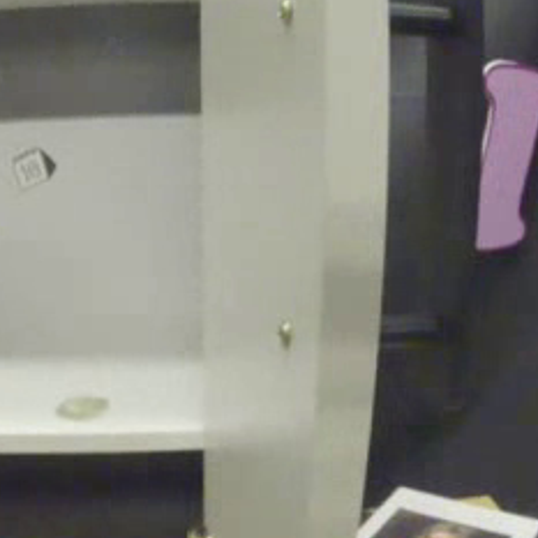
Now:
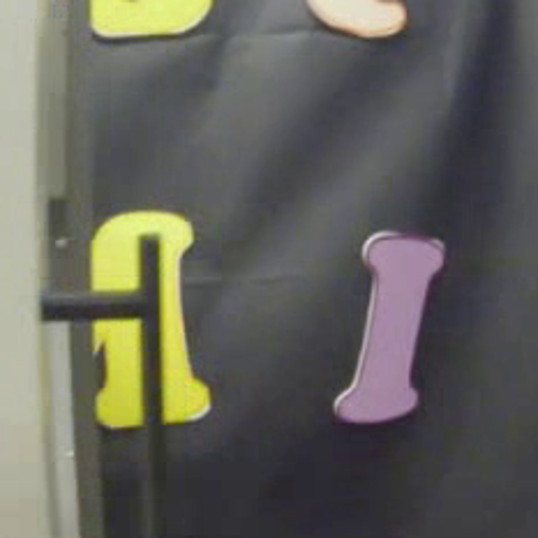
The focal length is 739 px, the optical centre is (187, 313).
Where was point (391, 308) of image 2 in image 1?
[505, 136]
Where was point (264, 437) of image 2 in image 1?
hidden
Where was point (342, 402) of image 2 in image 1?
[455, 227]
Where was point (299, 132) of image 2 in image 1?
out of view
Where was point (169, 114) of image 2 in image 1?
out of view
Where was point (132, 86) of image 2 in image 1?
out of view
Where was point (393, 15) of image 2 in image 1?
out of view
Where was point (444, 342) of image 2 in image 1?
out of view
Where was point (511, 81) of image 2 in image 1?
out of view
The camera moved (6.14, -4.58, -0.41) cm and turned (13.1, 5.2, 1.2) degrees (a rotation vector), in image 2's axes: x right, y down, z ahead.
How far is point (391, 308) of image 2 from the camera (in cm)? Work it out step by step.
In image 1: (505, 136)
Lens distortion: too large to triangulate
Depth by eye ≈ 97.4 cm
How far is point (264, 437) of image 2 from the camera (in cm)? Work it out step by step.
In image 1: hidden, so can't triangulate
Depth by eye ≈ 96.0 cm
